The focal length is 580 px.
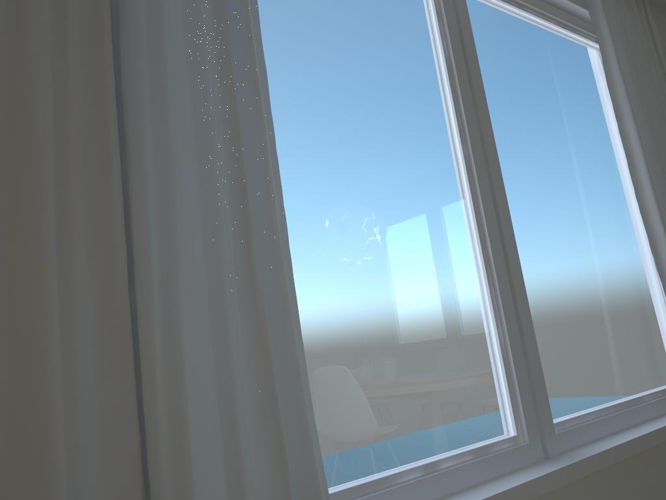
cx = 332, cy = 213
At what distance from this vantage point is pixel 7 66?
1062 mm

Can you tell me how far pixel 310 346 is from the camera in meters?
1.48

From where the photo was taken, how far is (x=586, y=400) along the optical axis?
84.6 inches

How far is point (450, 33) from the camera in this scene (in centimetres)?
220

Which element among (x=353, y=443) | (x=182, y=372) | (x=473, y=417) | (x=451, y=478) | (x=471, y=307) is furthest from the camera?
(x=471, y=307)

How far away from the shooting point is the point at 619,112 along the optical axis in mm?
2721

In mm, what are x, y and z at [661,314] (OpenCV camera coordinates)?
(1535, 473, 2692)

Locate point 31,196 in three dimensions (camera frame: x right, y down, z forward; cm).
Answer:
(-52, -3, 99)

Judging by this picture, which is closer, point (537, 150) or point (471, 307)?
point (471, 307)

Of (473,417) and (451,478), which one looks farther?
(473,417)

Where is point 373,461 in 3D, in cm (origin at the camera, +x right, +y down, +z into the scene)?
(11, 65, 150)

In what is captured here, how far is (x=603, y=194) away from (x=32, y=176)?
2.44 m

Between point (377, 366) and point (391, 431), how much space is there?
0.17 metres

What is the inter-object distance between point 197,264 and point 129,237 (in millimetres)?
144

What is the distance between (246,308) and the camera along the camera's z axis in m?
1.18

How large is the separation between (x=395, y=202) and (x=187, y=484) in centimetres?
107

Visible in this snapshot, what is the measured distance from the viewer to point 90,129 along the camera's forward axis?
111cm

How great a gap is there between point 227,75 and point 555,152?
1.69 m

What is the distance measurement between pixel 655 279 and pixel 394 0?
1839 mm

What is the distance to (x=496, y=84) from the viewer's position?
7.74 ft

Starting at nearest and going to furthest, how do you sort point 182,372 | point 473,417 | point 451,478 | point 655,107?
point 182,372
point 451,478
point 473,417
point 655,107

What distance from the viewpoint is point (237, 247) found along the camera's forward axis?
3.97ft
